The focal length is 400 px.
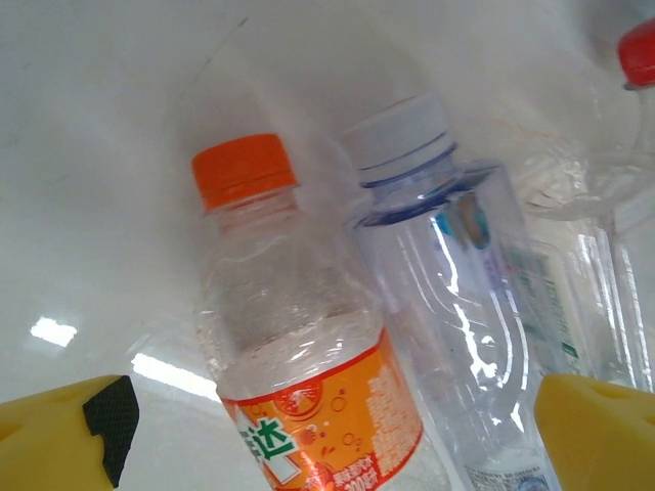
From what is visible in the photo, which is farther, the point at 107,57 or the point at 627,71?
the point at 627,71

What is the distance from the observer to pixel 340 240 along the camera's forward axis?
0.156m

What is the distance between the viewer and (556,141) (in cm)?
17.5

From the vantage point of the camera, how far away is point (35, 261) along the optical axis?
130 mm

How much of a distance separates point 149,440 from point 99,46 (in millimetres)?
138

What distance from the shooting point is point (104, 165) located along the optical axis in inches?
5.16

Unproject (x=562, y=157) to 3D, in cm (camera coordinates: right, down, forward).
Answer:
(10.4, -3.9, 17.8)

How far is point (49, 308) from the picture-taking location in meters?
0.133

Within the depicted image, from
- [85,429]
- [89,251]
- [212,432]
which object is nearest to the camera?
[85,429]

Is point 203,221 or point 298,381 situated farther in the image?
point 203,221

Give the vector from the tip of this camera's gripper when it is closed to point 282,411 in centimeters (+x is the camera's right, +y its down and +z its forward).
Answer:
(-1.4, 1.2, 1.8)

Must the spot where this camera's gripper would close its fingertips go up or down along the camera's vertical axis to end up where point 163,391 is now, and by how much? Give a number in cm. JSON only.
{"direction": "down", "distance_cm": 1.9}

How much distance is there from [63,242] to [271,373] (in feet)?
0.270

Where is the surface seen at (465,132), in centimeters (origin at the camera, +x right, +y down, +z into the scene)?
(5.6, -4.6, 16.3)

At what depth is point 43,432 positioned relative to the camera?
6.6 centimetres

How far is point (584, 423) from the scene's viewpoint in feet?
0.254

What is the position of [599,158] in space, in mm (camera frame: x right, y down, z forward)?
(124, -40, 183)

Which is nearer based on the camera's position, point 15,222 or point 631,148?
point 15,222

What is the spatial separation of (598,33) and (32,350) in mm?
253

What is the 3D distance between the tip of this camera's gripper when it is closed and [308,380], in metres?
0.020

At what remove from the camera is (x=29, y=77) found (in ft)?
0.398

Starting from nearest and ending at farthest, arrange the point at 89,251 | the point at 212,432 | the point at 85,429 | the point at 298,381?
the point at 85,429
the point at 298,381
the point at 89,251
the point at 212,432

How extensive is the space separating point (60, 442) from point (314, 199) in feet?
0.345

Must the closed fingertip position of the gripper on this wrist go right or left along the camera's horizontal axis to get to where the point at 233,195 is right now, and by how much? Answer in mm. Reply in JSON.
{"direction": "left", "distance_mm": 30}

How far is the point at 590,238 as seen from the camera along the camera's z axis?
0.190 m

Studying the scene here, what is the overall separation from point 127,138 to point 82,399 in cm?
8.7
